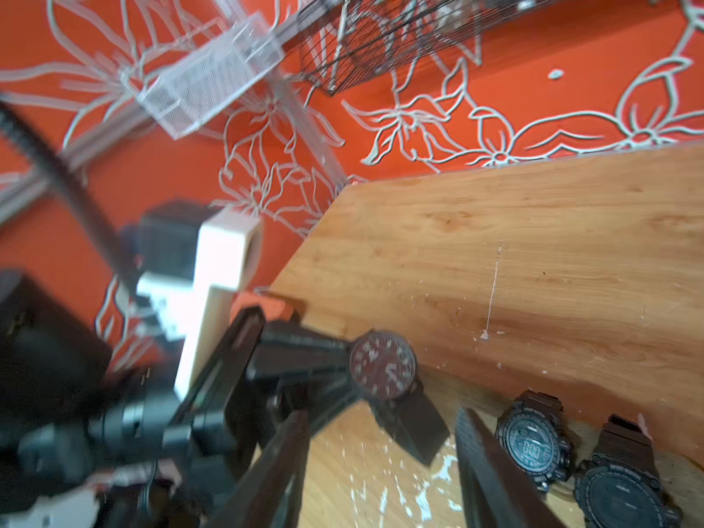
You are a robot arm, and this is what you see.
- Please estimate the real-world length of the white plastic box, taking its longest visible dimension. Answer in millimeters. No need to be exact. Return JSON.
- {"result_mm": 292}
